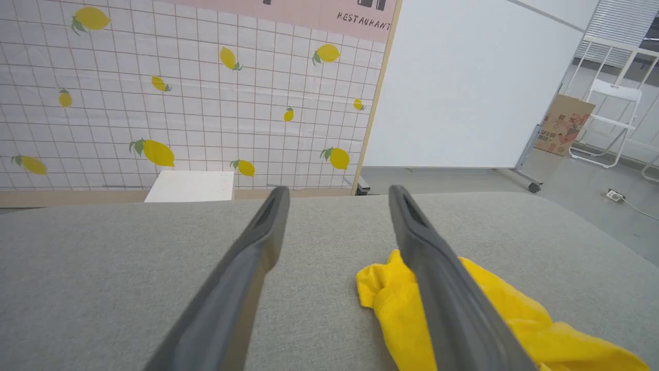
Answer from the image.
> Let me know the depth of the spot at pixel x=313, y=324.
(A) 22.7 cm (B) 12.0 cm (C) 6.4 cm (D) 42.8 cm
A
> Taking the spot at pixel x=74, y=18 as the closer one, how much farther is the spot at pixel x=465, y=88?
(A) 62.4 cm (B) 40.7 cm
A
> please estimate depth for the spot at pixel x=375, y=133
(A) 56.2 cm (B) 117.1 cm
B
